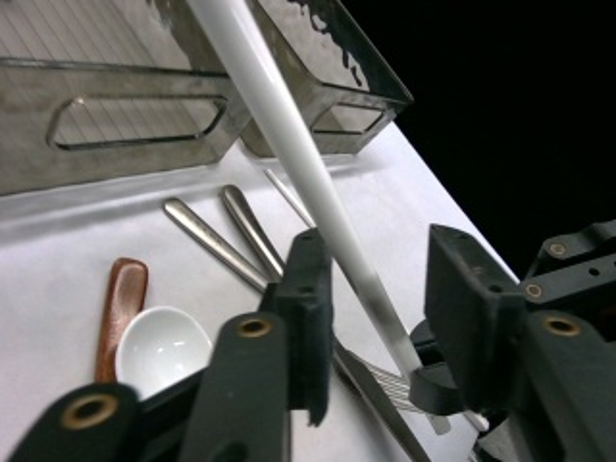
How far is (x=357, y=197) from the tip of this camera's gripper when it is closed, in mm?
261

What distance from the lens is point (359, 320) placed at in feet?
0.923

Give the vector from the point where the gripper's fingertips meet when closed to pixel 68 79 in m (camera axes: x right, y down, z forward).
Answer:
(-0.103, -0.060, 0.041)

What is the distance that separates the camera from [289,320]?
7.5 centimetres

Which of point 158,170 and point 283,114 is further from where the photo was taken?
point 158,170

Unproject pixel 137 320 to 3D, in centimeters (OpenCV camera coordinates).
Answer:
(-6.6, 3.5, 17.0)

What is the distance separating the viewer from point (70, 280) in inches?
7.41

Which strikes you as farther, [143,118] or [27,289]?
[143,118]

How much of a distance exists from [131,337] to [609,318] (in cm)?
18.0

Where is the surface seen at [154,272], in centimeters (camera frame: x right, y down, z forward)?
(-7.5, 2.0, 21.3)

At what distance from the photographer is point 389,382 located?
10.41 inches

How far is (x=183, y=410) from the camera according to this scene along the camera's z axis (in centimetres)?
6.7

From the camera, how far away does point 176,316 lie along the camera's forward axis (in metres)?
0.183

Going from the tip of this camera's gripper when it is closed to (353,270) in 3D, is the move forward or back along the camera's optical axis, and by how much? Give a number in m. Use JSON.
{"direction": "back", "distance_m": 0.020}

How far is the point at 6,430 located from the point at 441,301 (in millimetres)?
152

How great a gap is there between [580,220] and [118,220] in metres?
1.066

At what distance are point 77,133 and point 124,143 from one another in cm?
4.0

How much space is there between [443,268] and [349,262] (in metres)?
0.020

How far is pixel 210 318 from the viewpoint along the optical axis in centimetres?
21.7

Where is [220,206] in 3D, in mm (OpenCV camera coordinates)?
(-53, -15, 264)

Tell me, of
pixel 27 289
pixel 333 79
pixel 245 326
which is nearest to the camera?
pixel 245 326

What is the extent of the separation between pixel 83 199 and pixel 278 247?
0.367 ft

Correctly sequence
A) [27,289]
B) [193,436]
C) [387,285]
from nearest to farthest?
1. [193,436]
2. [27,289]
3. [387,285]

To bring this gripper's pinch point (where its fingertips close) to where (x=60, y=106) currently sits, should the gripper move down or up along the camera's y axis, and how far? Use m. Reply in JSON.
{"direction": "up", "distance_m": 0.054}

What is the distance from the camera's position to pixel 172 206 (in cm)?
23.9

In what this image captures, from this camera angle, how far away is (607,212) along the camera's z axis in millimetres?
925

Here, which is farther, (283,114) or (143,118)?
(143,118)
